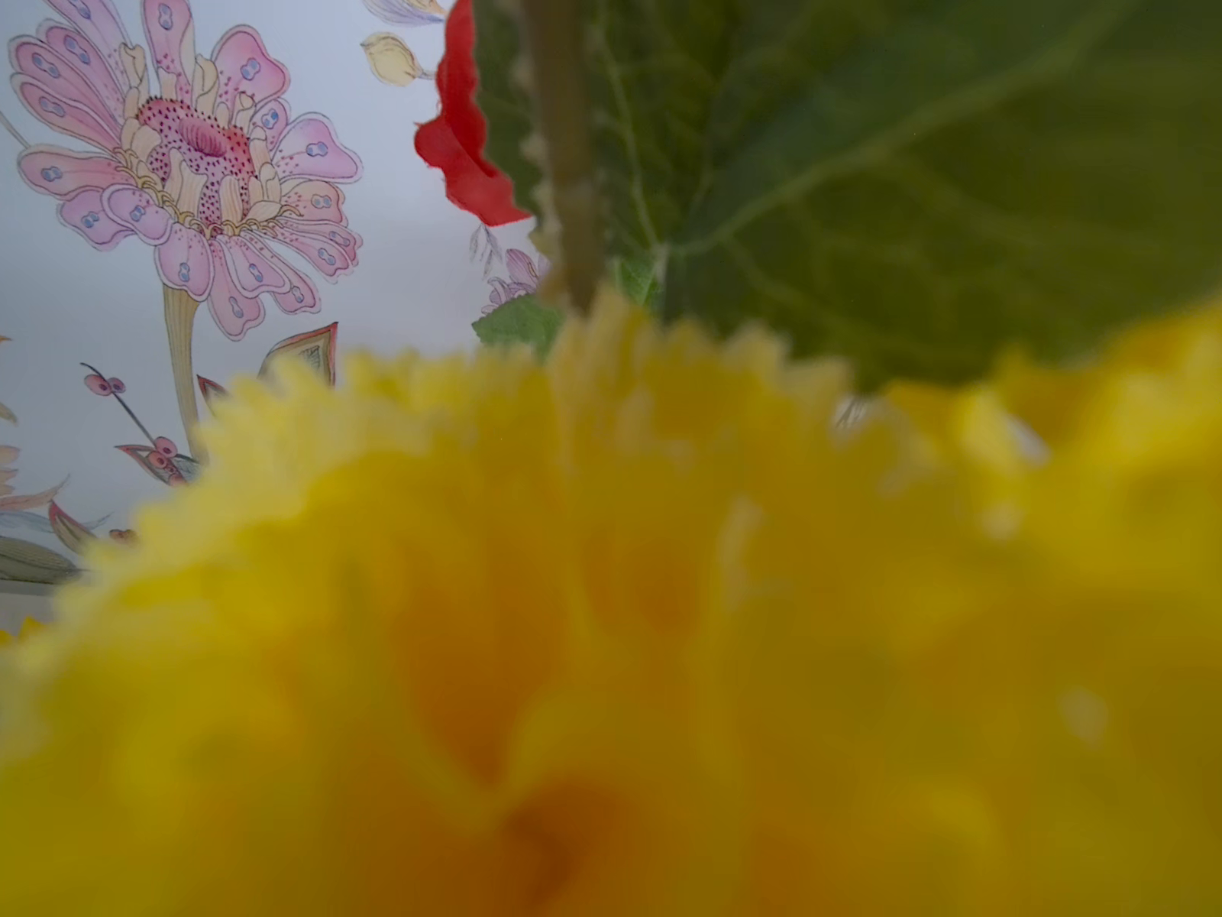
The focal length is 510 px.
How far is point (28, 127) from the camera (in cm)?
24.5
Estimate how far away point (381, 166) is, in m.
0.273
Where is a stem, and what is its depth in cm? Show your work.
Pixel: (180, 307)
Opposite edges: (179, 290), (188, 442)
Span in pixels = sqrt((188 - 179)**2 + (442 - 290)**2) = 152 px
Actual span ~ 9.3 cm
Distance = focal length * actual span / span in pixels = 510 * 9.3 / 152 = 31.2 cm
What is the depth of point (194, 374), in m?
0.312
